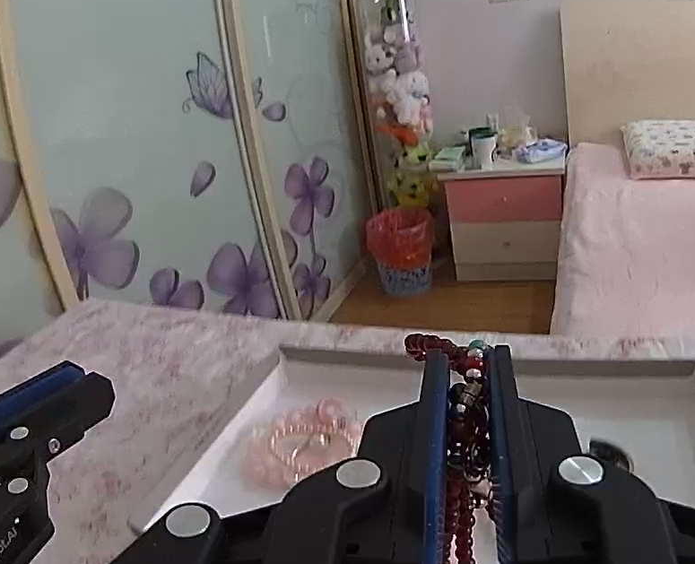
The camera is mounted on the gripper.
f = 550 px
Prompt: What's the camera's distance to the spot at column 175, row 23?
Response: 134 cm

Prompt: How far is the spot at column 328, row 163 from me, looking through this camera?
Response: 214 cm

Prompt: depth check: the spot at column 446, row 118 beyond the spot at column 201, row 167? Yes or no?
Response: yes

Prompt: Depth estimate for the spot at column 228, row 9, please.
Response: 150 cm

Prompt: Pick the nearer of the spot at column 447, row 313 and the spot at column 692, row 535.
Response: the spot at column 692, row 535

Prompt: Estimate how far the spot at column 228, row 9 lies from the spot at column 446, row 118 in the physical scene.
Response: 111 cm

